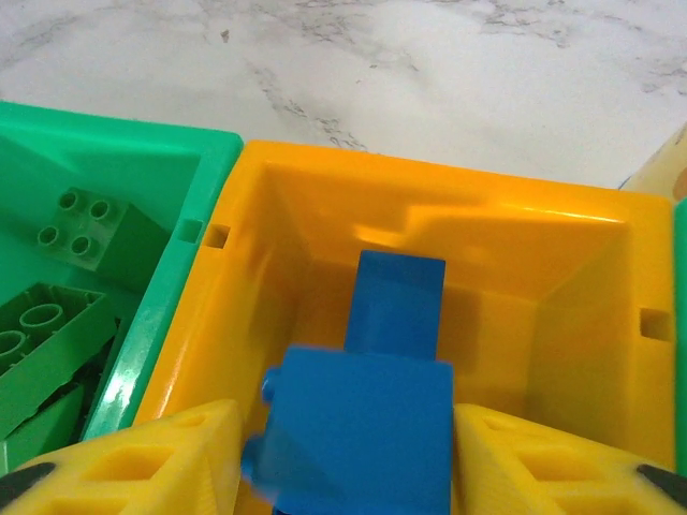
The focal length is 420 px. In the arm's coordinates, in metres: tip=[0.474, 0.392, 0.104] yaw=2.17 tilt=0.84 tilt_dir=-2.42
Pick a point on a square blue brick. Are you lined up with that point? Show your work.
Square blue brick: pixel (356, 442)
Spot straight below the gripper: (346, 423)
Gap right in the image: about 0.003 m
Gap up in the image: about -0.003 m
Image right, in the arm's axes = (cos(yaw), sin(yaw)) = (cos(2.17), sin(2.17)) = (-0.564, 0.826)
Image up, in the arm's axes = (-sin(yaw), cos(yaw)) = (-0.826, -0.564)
Move = gap right * image right + gap up * image up = 0.003 * (-0.564, 0.826) + (-0.003) * (-0.826, -0.564) = (0.001, 0.004) m
New position = tip + move = (0.474, 0.392) + (0.001, 0.004) = (0.475, 0.396) m
Distance to move = sqrt(0.001^2 + 0.004^2) = 0.004 m
Lined up (within 0.02 m)? 0.004 < 0.02, so yes
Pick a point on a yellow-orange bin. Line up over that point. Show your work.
Yellow-orange bin: pixel (556, 333)
Spot straight below the gripper: (346, 423)
Gap right in the image: about 0.066 m
Gap up in the image: about 0.031 m
Image right, in the arm's axes = (cos(yaw), sin(yaw)) = (cos(2.17), sin(2.17)) = (-0.564, 0.826)
Image up, in the arm's axes = (-sin(yaw), cos(yaw)) = (-0.826, -0.564)
Move = gap right * image right + gap up * image up = 0.066 * (-0.564, 0.826) + 0.031 * (-0.826, -0.564) = (-0.063, 0.037) m
New position = tip + move = (0.474, 0.392) + (-0.063, 0.037) = (0.411, 0.429) m
Distance to move = sqrt((-0.063)^2 + 0.037^2) = 0.073 m
Lined up before the move (within 0.02 m)? 0.073 >= 0.02, so no
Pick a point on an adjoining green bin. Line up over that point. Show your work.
Adjoining green bin: pixel (167, 171)
Spot straight below the gripper: (346, 423)
Gap right in the image: about -0.063 m
Gap up in the image: about 0.081 m
Image right, in the arm's axes = (cos(yaw), sin(yaw)) = (cos(2.17), sin(2.17)) = (-0.564, 0.826)
Image up, in the arm's axes = (-sin(yaw), cos(yaw)) = (-0.826, -0.564)
Move = gap right * image right + gap up * image up = -0.063 * (-0.564, 0.826) + 0.081 * (-0.826, -0.564) = (-0.031, -0.098) m
New position = tip + move = (0.474, 0.392) + (-0.031, -0.098) = (0.443, 0.294) m
Distance to move = sqrt((-0.031)^2 + (-0.098)^2) = 0.103 m
Lined up before the move (within 0.02 m)? 0.103 >= 0.02, so no
